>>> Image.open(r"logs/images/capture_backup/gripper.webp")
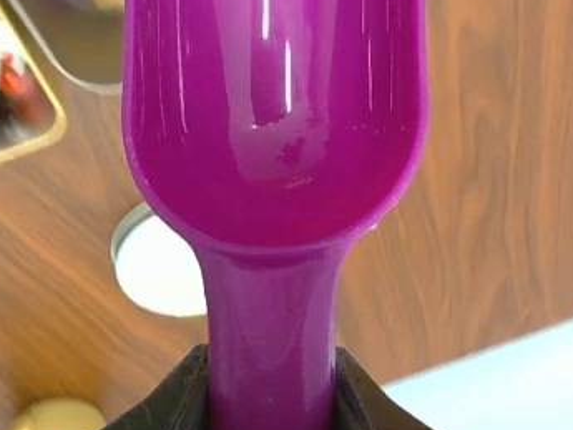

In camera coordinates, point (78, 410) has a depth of 43.0 cm.
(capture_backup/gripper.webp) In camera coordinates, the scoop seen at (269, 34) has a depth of 10.1 cm.
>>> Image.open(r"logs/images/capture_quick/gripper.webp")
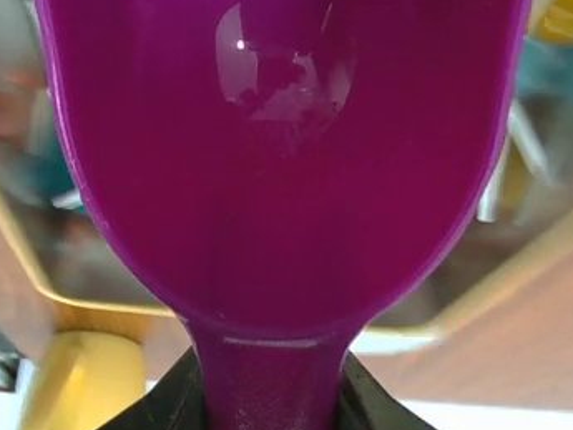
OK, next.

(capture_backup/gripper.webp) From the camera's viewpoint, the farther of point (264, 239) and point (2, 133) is point (2, 133).
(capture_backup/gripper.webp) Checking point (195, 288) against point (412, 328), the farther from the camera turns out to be point (412, 328).
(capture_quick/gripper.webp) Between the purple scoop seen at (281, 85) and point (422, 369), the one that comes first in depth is the purple scoop seen at (281, 85).
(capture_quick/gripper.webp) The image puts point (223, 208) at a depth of 9.5 cm.
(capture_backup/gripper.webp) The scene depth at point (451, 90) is 33.1 cm.
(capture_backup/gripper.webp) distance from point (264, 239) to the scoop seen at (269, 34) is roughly 3.1 cm
